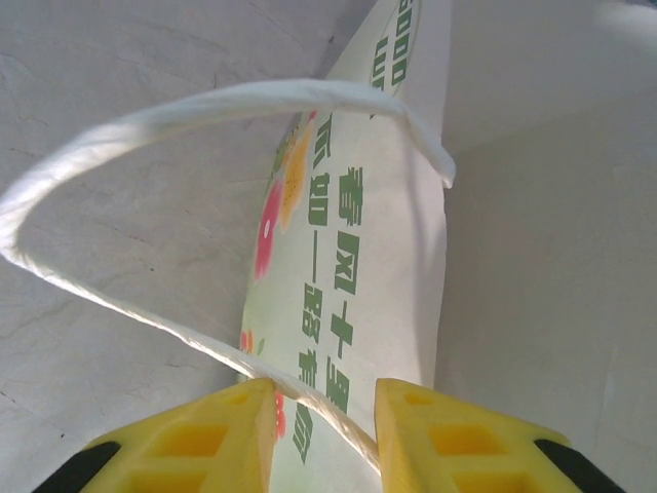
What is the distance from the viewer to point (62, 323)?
0.296 meters

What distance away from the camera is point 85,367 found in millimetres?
300

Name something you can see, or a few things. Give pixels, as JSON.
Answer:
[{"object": "cord handle", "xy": [206, 103]}]

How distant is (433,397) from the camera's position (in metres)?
0.078

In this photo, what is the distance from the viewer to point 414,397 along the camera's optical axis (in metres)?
0.079

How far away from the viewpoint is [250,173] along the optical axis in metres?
0.339

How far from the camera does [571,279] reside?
0.629 ft

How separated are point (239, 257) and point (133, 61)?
0.174 metres

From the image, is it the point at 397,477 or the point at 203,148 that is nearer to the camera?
the point at 397,477

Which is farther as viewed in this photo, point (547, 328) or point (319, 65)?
point (319, 65)

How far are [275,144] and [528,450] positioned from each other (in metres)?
0.317

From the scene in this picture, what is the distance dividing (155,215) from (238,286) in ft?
0.284

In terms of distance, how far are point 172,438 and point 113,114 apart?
0.305 m

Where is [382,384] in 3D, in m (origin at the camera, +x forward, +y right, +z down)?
(0.085, 0.013, 0.029)

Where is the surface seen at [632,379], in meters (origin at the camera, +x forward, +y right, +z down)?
(0.163, 0.127, 0.054)

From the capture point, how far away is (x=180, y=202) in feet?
1.055

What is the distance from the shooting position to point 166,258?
0.318 metres

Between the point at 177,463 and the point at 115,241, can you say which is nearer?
the point at 177,463
